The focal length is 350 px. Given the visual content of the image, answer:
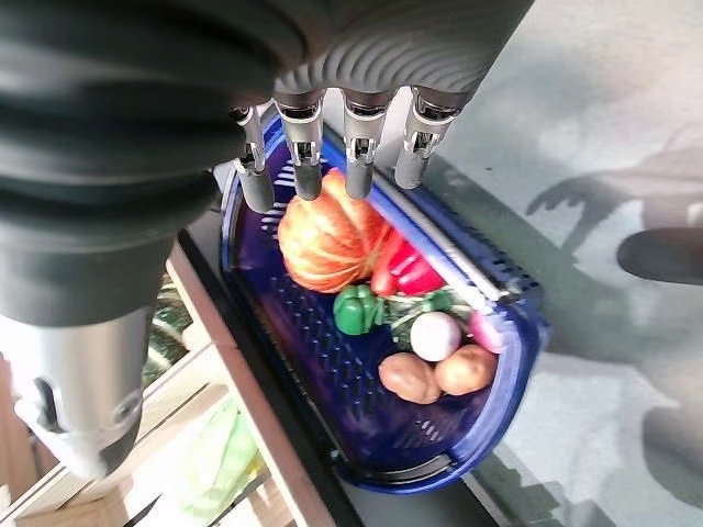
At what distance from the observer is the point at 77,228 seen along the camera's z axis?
4.7cm

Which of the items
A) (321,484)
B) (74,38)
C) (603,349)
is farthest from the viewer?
(603,349)

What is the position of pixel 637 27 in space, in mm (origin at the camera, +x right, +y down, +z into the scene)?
(435, -356, 490)

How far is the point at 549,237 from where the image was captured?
0.603 metres

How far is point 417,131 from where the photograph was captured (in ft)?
0.461

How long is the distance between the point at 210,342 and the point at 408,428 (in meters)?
0.296

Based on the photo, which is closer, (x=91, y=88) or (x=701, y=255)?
(x=91, y=88)

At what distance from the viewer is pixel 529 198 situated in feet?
2.014

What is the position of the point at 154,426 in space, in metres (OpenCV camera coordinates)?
(-0.267, 0.222, 0.523)

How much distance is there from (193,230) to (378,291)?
1.270ft

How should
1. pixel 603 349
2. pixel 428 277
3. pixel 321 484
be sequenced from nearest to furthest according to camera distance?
1. pixel 321 484
2. pixel 428 277
3. pixel 603 349

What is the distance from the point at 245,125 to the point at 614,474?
0.792 m

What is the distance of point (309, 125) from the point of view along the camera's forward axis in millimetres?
136

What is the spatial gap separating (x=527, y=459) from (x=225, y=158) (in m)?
0.827

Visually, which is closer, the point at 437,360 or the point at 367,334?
the point at 437,360

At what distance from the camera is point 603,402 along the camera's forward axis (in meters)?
0.586

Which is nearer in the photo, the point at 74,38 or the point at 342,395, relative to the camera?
the point at 74,38

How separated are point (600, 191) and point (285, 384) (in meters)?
0.569

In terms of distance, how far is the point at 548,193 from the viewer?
59.6 cm

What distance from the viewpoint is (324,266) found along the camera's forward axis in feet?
1.778

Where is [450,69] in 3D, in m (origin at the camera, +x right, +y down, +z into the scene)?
(0.028, -0.050, 0.085)

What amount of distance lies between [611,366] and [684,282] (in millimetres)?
165

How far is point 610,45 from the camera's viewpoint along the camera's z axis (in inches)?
20.23
